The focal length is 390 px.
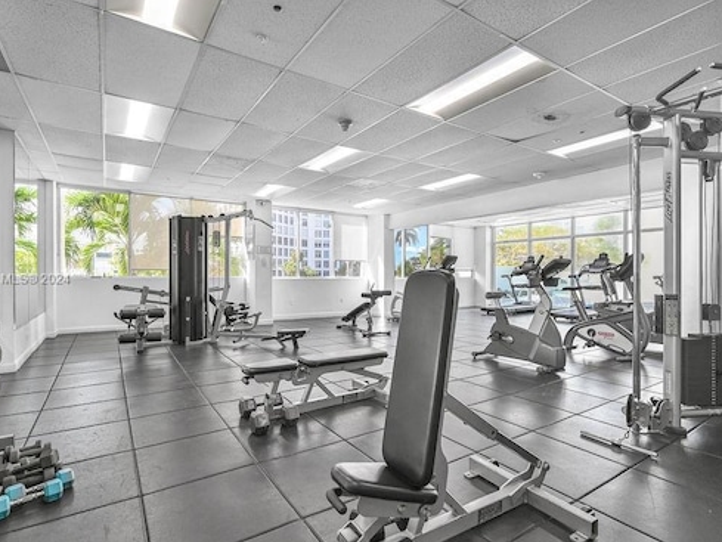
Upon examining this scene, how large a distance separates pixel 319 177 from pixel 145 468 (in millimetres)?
5625

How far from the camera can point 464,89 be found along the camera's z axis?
384 centimetres

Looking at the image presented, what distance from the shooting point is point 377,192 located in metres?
8.29

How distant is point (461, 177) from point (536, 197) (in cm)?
151

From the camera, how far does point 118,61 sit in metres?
3.20

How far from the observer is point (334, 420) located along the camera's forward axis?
9.99 ft

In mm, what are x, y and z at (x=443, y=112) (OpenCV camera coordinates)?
(914, -1757, 4381)

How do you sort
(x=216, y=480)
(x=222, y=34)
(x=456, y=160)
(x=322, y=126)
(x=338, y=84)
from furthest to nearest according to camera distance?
(x=456, y=160)
(x=322, y=126)
(x=338, y=84)
(x=222, y=34)
(x=216, y=480)

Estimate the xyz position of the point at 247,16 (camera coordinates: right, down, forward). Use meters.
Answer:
(-0.79, -1.76, 2.70)

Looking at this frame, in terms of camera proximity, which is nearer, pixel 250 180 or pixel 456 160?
pixel 456 160

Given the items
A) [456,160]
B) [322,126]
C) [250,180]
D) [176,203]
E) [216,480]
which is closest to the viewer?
[216,480]

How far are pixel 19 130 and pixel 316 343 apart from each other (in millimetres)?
4878

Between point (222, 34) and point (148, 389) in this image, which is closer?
point (222, 34)

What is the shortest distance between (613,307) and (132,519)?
6.21m

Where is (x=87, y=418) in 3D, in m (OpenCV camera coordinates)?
(-2.20, 1.19, 3.02)

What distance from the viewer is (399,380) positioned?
143 centimetres

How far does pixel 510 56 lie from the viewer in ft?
10.8

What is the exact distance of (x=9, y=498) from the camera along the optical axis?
5.96ft

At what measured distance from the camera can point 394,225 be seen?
10549 mm

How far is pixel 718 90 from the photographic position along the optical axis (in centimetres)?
291

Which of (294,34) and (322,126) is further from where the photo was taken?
(322,126)

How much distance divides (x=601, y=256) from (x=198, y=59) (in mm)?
6043

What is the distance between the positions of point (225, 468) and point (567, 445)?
2241 mm
